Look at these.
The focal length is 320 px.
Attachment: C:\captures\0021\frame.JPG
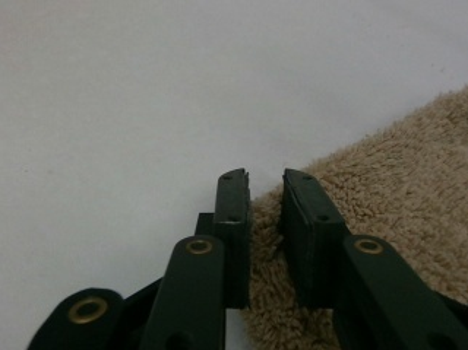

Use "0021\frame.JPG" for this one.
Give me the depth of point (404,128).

Approximately 10.3 centimetres.

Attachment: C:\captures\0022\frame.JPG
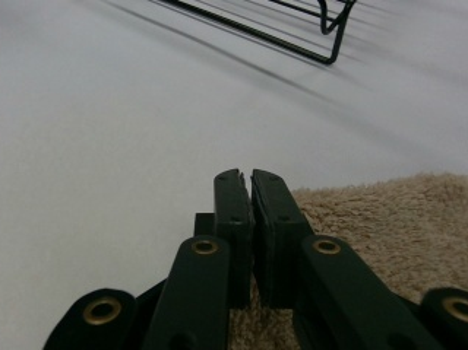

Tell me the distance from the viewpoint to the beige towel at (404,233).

The beige towel at (404,233) sits about 12.0 centimetres away.

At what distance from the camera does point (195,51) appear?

It's about 22.7 centimetres away.

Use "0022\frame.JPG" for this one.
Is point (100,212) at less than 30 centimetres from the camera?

Yes

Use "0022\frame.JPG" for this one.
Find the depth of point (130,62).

Somewhere near 22.7 centimetres.

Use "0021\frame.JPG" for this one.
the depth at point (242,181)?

Estimated at 8.8 centimetres.

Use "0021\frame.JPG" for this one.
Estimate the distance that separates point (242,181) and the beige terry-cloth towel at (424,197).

About 5.4 centimetres.

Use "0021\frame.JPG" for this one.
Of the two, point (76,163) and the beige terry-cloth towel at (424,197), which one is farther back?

It's point (76,163).

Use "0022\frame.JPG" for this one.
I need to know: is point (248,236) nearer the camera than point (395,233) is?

Yes

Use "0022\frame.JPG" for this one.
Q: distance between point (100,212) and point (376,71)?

About 18.8 centimetres.

